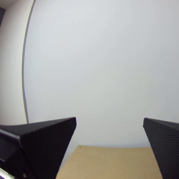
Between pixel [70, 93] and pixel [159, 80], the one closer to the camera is pixel [159, 80].
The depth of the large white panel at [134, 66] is 522 mm.
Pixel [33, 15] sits 697 mm from the camera.
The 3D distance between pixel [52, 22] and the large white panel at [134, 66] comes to 595 mm.
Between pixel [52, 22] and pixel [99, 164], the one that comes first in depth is pixel [99, 164].
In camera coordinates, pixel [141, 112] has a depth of 525 mm.
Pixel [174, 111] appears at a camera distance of 474 mm.
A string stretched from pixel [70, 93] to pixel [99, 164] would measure 391 mm.
